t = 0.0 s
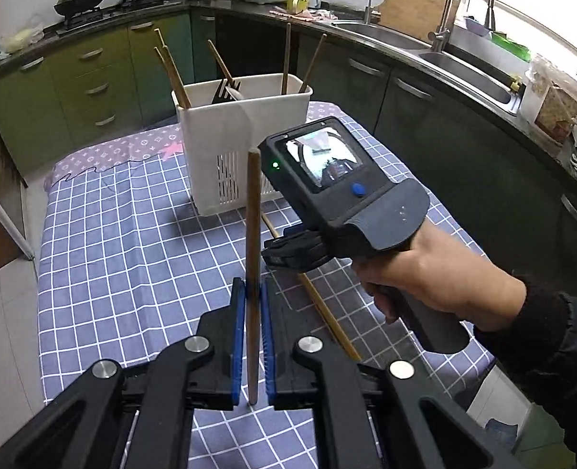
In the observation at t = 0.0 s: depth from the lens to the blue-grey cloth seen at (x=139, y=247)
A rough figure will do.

around 32cm

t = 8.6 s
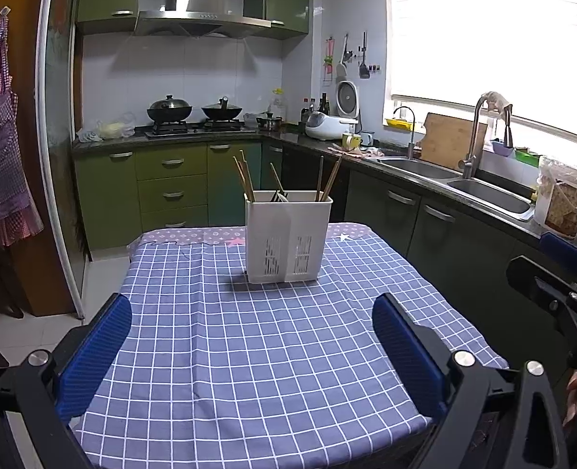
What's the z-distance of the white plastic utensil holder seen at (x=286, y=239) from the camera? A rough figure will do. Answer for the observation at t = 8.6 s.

around 50cm

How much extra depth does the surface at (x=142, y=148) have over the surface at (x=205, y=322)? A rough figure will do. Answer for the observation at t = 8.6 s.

around 116cm

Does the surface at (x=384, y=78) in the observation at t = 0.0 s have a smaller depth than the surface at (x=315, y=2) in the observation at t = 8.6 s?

yep

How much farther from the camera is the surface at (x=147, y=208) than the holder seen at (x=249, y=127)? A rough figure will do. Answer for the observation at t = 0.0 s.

around 8cm

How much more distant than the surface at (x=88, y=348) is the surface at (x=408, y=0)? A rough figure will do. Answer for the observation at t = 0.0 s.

around 72cm

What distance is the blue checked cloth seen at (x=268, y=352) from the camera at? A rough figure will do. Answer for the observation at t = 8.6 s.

around 38cm

